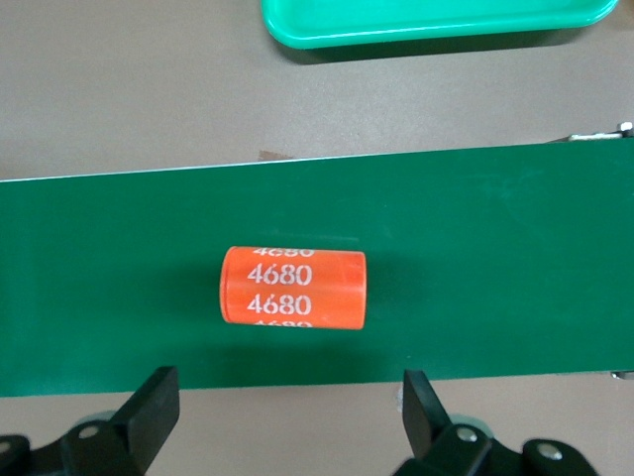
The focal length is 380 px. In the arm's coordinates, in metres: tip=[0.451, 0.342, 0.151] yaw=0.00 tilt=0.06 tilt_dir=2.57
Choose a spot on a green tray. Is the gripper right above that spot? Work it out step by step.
Green tray: pixel (302, 24)
Going straight down, the gripper lands at: (308, 320)
Error right in the image: about -0.006 m
Error up in the image: about 0.215 m
Image right, in the arm's axes = (cos(yaw), sin(yaw)) = (cos(0.00), sin(0.00)) = (1.000, 0.000)
Image up, in the arm's axes = (-sin(yaw), cos(yaw)) = (0.000, 1.000)
Move = error right * image right + error up * image up = -0.006 * (1.000, 0.000) + 0.215 * (0.000, 1.000) = (-0.006, 0.215) m
New position = tip + move = (0.451, 0.342) + (-0.006, 0.215) = (0.445, 0.557) m
Length of the move = sqrt((-0.006)^2 + 0.215^2) = 0.215 m
Lined up (within 0.02 m)? 0.215 >= 0.02, so no
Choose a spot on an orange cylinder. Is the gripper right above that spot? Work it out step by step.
Orange cylinder: pixel (271, 287)
Going straight down, the gripper lands at: (308, 320)
Error right in the image: about -0.016 m
Error up in the image: about 0.032 m
Image right, in the arm's axes = (cos(yaw), sin(yaw)) = (cos(0.00), sin(0.00)) = (1.000, 0.000)
Image up, in the arm's axes = (-sin(yaw), cos(yaw)) = (0.000, 1.000)
Move = error right * image right + error up * image up = -0.016 * (1.000, 0.000) + 0.032 * (0.000, 1.000) = (-0.016, 0.032) m
New position = tip + move = (0.451, 0.342) + (-0.016, 0.032) = (0.435, 0.374) m
Length of the move = sqrt((-0.016)^2 + 0.032^2) = 0.036 m
Lined up (within 0.02 m)? 0.036 >= 0.02, so no
